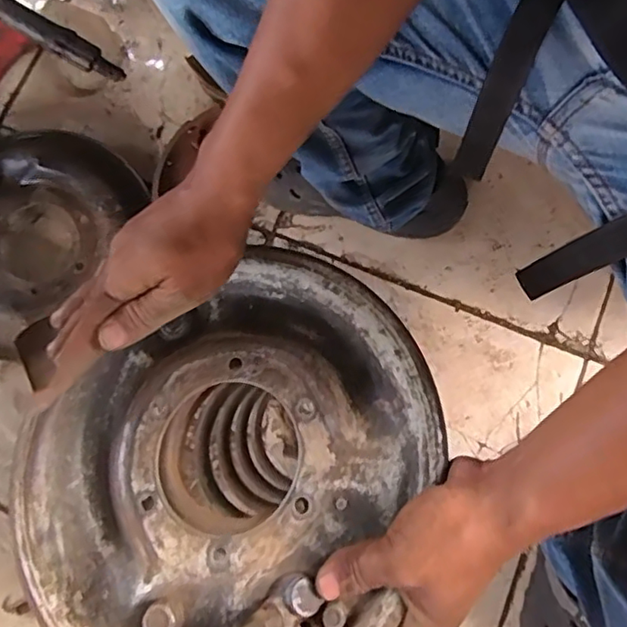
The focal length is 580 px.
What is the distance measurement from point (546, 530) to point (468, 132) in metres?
0.261

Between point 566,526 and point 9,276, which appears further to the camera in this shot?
point 9,276

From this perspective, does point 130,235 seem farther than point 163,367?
No

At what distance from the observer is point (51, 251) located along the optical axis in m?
0.774

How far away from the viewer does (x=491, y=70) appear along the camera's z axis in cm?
35.4

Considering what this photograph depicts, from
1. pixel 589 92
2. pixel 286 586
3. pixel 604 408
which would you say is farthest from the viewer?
pixel 286 586

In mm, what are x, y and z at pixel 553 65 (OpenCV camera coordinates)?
(158, -162, 345)

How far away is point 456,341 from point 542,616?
282 mm

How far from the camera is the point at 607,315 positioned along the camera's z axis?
663mm

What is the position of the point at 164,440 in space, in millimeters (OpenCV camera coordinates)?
(-94, 79, 414)

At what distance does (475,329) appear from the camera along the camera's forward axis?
0.686 m

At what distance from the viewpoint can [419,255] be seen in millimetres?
705

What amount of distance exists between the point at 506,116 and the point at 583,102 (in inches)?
2.04

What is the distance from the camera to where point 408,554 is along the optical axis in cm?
33.7

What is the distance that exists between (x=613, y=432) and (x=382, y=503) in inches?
5.83

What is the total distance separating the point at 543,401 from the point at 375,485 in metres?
0.367

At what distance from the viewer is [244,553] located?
1.282 feet

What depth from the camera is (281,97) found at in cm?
32.8

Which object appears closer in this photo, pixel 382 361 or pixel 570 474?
pixel 570 474

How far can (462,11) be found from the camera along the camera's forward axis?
35.4 centimetres

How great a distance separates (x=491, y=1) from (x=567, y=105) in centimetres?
8.6

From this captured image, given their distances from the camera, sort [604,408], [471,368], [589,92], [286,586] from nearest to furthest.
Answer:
1. [604,408]
2. [589,92]
3. [286,586]
4. [471,368]

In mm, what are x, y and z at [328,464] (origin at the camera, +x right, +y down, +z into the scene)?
(13, 93, 393)
